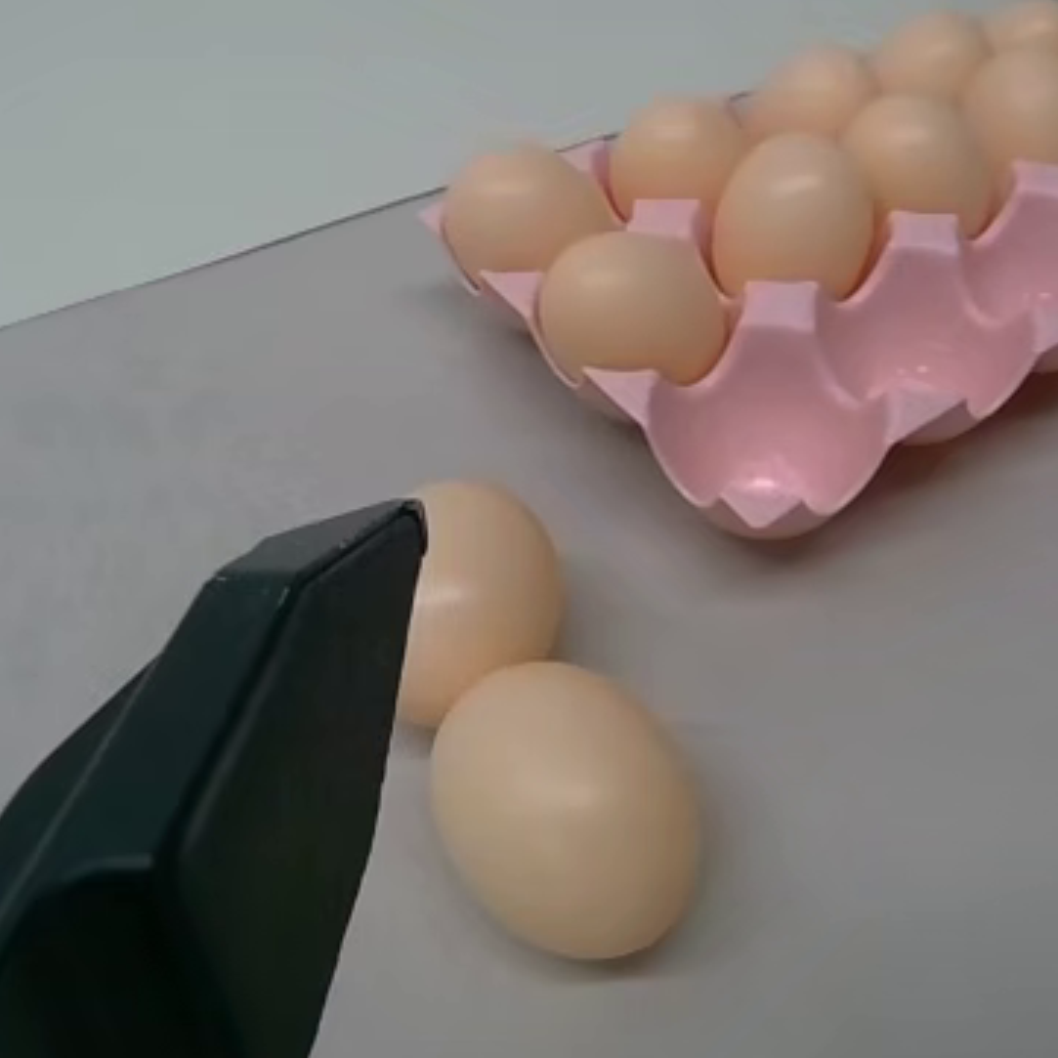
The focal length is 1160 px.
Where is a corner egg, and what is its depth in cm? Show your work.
Pixel: (795, 221)
Edge pixels: (716, 212), (875, 216)
Apparent span = √((875 - 716)² + (216 - 212)²) = 159 px
True span ≈ 3.8 cm
Distance = focal length × true span / apparent span = 1160 × 3.8 / 159 = 27.7 cm
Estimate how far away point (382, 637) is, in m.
0.091
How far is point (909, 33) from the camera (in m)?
0.340
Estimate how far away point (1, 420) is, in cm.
27.0
